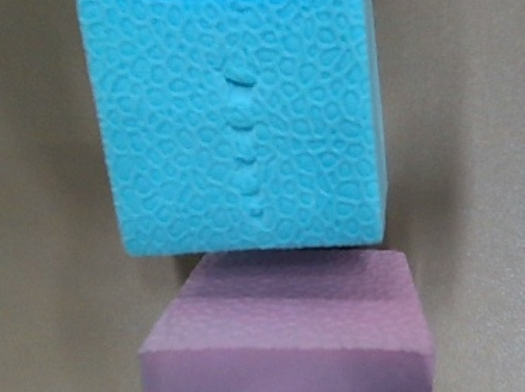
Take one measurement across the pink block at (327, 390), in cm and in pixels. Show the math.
Real size ≈ 6.0 cm
Edges: (145, 390), (429, 390)
Size in the image = 429 - 145 = 284 px
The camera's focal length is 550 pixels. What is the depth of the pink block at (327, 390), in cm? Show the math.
Distance = focal length * real size / size in the image = 550 * 6.0 / 284 = 11.6 cm
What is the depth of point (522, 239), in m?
0.172
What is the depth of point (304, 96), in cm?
10.7
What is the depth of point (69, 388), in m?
0.204
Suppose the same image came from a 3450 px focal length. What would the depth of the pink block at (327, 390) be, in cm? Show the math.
Distance = focal length * real size / size in the image = 3450 * 6.0 / 284 = 72.9 cm
